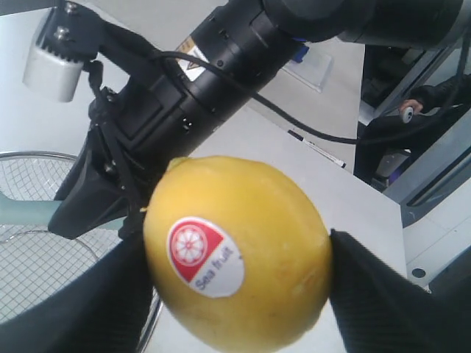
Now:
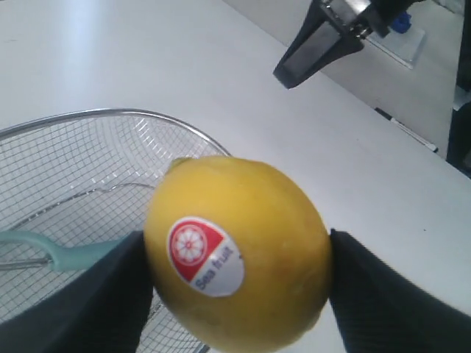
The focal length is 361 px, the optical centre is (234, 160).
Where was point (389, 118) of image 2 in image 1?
[301, 138]
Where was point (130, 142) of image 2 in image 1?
[29, 186]
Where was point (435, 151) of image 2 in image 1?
[343, 167]
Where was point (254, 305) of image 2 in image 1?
moved
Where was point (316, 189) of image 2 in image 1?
hidden
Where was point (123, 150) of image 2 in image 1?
[21, 195]
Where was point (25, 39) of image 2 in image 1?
out of view
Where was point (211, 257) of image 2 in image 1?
moved
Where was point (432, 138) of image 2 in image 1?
[339, 155]
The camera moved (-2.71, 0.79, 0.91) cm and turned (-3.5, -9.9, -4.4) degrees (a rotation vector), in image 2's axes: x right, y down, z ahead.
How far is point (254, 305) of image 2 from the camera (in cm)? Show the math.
Same point in image 1: it moved, so can't triangulate
Estimated depth ≈ 9.2 cm
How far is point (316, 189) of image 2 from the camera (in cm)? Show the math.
Same point in image 1: hidden, so can't triangulate
Estimated depth ≈ 48.0 cm
